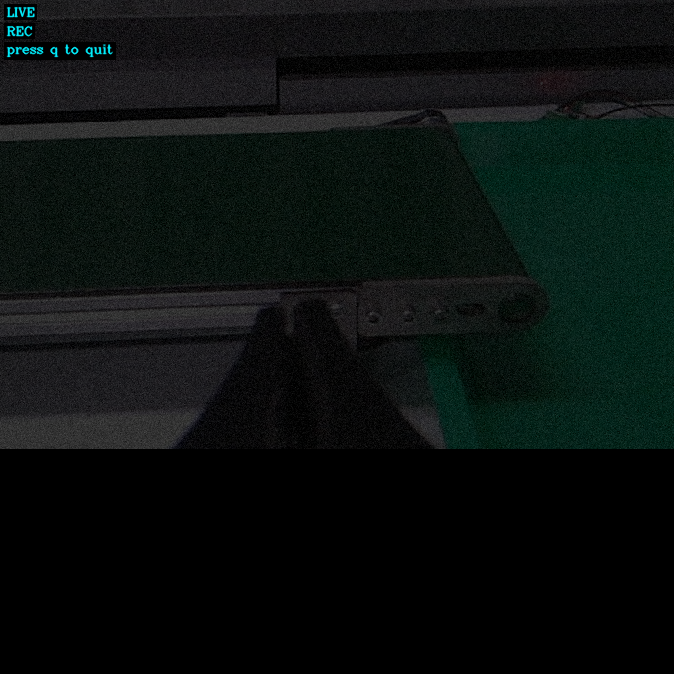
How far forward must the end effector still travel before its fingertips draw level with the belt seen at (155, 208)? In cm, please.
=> approx. 21.9 cm
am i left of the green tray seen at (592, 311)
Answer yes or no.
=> yes
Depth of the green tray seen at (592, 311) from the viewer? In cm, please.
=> approx. 36.7 cm
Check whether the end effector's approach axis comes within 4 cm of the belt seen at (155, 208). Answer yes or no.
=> no
